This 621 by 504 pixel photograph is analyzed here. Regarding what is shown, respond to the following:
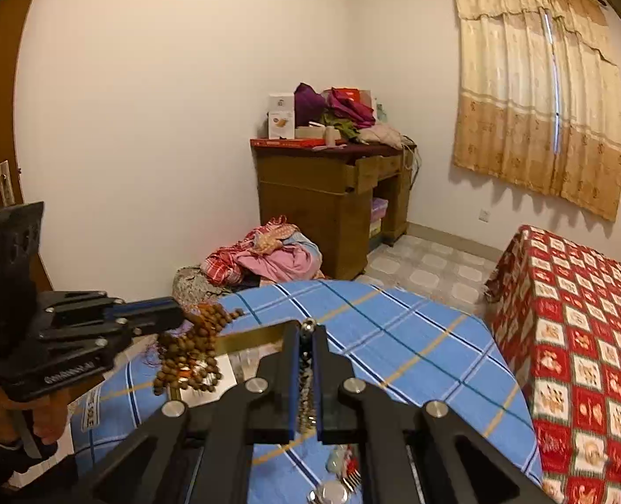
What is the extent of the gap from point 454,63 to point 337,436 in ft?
7.604

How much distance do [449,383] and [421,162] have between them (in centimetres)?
204.1

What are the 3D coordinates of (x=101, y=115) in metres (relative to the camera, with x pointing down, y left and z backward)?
(-0.548, 0.804, -0.709)

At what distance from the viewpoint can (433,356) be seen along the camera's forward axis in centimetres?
35.2

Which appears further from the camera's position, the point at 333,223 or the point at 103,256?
the point at 333,223

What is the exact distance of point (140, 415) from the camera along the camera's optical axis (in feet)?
0.794

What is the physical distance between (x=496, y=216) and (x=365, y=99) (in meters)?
1.340

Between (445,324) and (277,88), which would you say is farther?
(277,88)

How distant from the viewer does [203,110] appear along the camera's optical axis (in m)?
1.085

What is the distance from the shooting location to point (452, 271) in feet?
5.694

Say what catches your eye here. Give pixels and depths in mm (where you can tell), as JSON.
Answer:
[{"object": "green-gold beaded chain", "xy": [308, 387]}, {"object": "brown beads", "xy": [191, 352], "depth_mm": 189}, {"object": "watch", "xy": [332, 494], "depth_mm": 184}]

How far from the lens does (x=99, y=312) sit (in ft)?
0.499

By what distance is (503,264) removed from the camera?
114.7cm

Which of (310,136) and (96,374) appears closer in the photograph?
(96,374)

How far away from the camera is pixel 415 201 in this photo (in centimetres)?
214.7

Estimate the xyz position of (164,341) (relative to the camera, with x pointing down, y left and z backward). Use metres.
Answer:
(0.068, 0.112, -0.176)

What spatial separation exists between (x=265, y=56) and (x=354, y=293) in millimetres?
1452

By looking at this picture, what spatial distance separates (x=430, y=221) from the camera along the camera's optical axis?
2140mm
